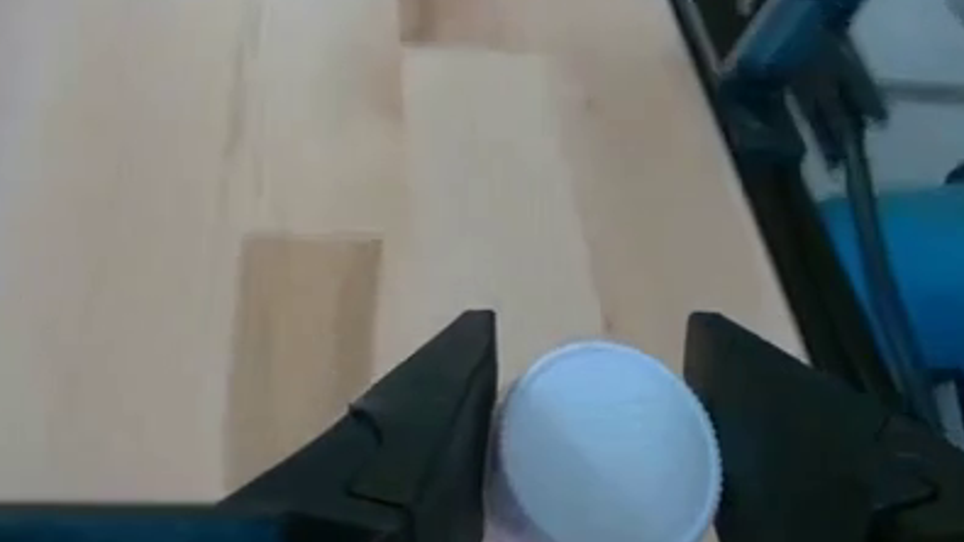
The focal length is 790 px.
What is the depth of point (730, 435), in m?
0.088
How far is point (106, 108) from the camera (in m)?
0.193
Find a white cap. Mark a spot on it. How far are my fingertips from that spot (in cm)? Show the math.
Where the fingertips would meet: pixel (605, 352), depth ~ 11.0 cm
White cap: pixel (611, 462), depth ~ 8.7 cm
Ahead = object depth - fingertip depth = 8.7 - 11.0 = -2.3 cm
Right of the fingertips ~ -0.1 cm
Down from the fingertips ~ 0.8 cm
Total distance = sqrt(ahead**2 + right**2 + down**2) = sqrt((-2.3)**2 + (-0.1)**2 + 0.8**2) = 2.4 cm
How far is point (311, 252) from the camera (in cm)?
18.1
